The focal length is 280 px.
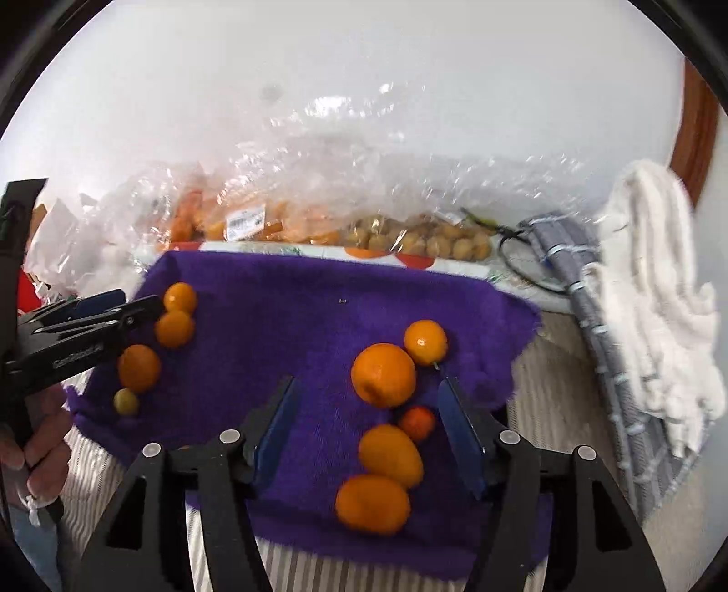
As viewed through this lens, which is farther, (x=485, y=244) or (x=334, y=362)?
(x=485, y=244)

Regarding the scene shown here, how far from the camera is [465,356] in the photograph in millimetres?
190

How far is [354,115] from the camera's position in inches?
9.25

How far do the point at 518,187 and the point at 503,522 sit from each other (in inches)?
9.85

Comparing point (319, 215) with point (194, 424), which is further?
point (319, 215)

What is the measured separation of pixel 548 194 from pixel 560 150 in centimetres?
11.1

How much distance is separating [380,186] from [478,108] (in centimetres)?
15.3

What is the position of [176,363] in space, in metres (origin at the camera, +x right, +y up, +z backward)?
(-0.169, -0.047, -0.201)

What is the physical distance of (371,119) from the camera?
23.3cm

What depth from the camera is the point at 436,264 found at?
24.1 cm

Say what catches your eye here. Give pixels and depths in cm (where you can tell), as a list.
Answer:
- purple towel (319, 328): 22.6 cm
- grey checked cloth (592, 328): 17.4 cm
- heaped white towel (655, 319)
- looped black cable (523, 269)

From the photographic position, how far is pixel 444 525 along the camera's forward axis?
127 mm

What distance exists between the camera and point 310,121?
0.848ft

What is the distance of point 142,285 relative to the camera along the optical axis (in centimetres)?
21.7

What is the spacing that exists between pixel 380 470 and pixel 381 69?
1.196 feet

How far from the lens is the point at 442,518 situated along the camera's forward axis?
5.14 inches

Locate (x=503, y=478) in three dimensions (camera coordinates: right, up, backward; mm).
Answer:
(35, -43, -57)

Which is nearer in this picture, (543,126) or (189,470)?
(189,470)
